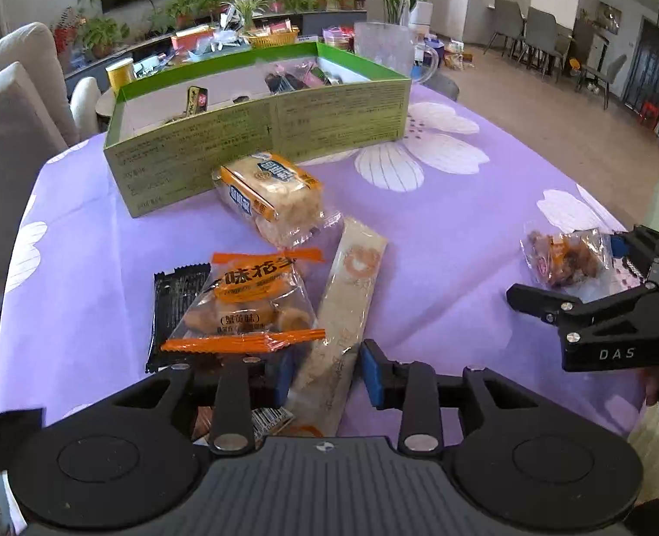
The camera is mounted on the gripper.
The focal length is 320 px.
Camera distance of the yellow-and-blue wrapped cake @ (273, 193)?
7.6 inches.

How far is the black packet @ (175, 302) from where the picture was taken?
6.7 inches.

Out of the green box @ (256, 124) and the long cream stick packet @ (347, 311), which one is the farther away?
The green box.

